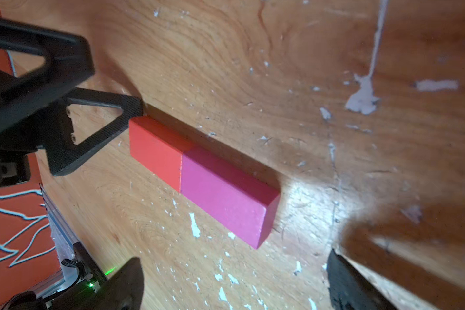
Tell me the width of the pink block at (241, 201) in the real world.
0.030 m or so.
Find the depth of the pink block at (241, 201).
0.114 m or so.
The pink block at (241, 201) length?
0.061 m.
